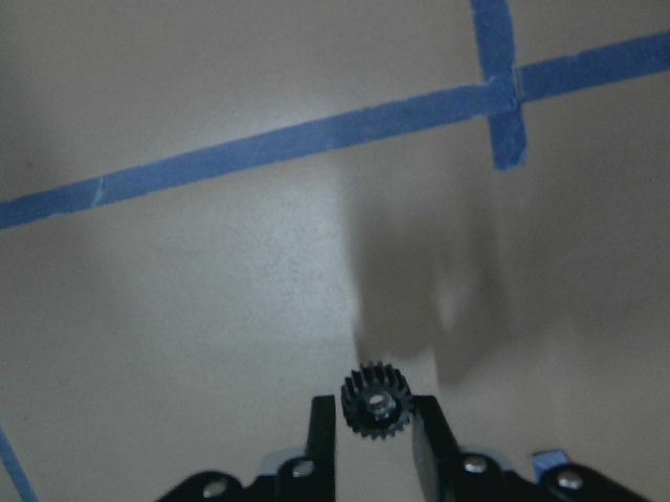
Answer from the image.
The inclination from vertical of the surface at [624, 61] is 90 deg.
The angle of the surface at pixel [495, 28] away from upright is 90 deg.
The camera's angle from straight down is 22 deg.
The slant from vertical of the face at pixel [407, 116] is 90 deg.
